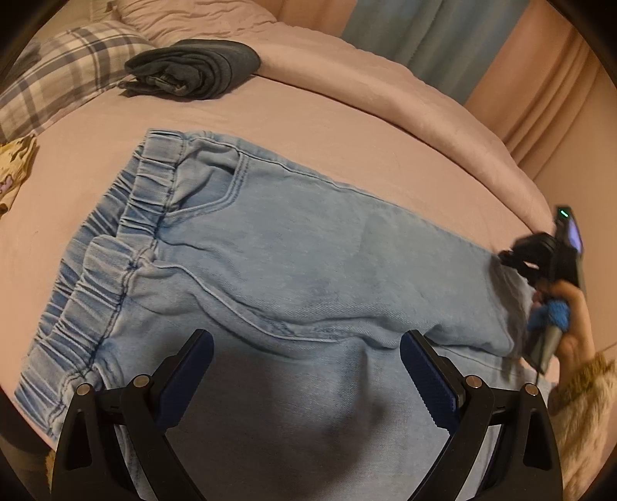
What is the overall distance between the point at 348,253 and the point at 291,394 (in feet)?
0.357

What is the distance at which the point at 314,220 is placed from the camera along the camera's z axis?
19.0 cm

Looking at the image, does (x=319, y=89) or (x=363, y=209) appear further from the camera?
(x=319, y=89)

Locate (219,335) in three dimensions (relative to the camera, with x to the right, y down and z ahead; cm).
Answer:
(-4.9, 4.0, 12.3)

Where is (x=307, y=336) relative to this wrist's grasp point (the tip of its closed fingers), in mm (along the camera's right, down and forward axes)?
(0, 8, 5)

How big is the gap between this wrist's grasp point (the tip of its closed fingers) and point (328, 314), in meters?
0.015

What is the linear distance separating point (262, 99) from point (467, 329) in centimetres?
42.8

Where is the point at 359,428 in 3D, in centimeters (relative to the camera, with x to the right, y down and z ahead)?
(3.2, 10.0, 11.7)

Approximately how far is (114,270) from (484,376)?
0.294 meters

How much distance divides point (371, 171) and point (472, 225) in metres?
0.195

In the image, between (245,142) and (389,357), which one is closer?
(389,357)

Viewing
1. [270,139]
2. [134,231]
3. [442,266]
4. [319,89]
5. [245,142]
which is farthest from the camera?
[319,89]

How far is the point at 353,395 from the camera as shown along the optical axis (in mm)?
128

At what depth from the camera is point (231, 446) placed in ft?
0.305

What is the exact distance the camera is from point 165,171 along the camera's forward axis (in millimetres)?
137

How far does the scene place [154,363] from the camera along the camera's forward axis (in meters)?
0.101

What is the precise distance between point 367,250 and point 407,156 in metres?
0.288

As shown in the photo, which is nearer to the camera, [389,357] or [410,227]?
[389,357]

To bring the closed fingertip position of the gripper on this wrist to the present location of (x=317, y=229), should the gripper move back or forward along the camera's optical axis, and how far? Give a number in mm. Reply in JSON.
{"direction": "forward", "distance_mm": 57}

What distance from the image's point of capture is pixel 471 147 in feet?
1.387

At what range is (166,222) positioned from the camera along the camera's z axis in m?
0.143

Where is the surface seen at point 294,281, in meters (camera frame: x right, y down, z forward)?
(-0.009, 0.011, 0.150)

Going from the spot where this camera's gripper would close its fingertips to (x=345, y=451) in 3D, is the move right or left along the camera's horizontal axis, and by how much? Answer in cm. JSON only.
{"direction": "right", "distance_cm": 2.2}

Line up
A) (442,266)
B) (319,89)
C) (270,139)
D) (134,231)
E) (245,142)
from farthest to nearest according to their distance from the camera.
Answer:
(319,89) > (270,139) > (442,266) > (245,142) > (134,231)

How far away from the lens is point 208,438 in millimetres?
91

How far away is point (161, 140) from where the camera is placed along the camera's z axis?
0.129 meters

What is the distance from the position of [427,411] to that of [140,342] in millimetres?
193
